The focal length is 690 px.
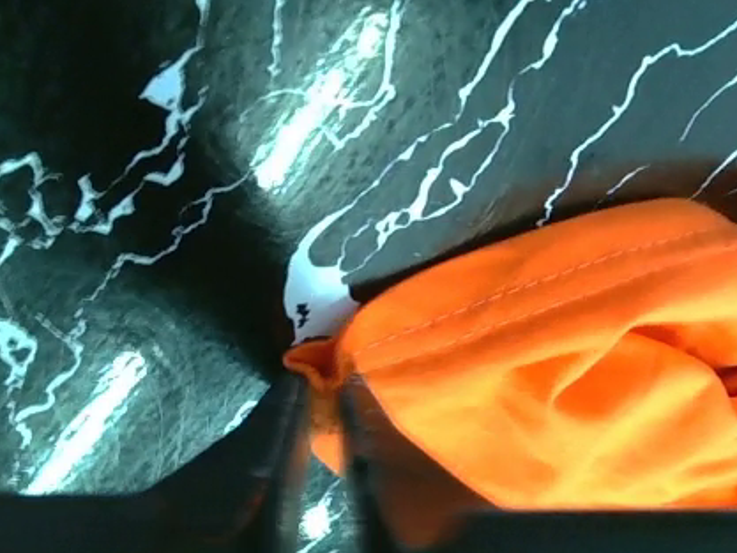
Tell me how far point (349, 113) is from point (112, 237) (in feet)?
0.139

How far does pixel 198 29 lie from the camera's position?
0.091 metres

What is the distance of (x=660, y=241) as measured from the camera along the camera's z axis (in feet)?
0.499

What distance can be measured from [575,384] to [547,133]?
6.3 cm

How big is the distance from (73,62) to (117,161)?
16 millimetres

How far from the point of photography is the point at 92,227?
0.340 ft

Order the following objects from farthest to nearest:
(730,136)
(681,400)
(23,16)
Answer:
(681,400) > (730,136) > (23,16)

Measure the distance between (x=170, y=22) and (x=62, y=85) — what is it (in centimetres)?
1.6

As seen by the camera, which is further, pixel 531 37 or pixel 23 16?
pixel 531 37

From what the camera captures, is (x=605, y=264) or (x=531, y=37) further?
(x=605, y=264)

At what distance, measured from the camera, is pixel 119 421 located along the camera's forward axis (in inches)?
5.29

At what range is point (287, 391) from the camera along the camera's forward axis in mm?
128

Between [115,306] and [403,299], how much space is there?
5.6cm

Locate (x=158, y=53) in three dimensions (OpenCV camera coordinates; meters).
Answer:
(-0.028, -0.030, 0.091)

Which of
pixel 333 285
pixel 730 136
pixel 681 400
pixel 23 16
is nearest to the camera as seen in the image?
pixel 23 16

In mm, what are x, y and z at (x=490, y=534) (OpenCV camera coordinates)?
(7, 15, 40)

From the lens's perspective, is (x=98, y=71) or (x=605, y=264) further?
(x=605, y=264)

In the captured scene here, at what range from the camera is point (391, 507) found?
77 mm

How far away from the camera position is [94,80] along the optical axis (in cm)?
9.0

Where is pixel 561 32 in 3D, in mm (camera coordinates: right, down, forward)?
(32, -41, 119)

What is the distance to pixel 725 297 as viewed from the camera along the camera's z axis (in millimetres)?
157

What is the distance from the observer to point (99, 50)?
0.088 m

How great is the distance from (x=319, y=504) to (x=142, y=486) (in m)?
0.056
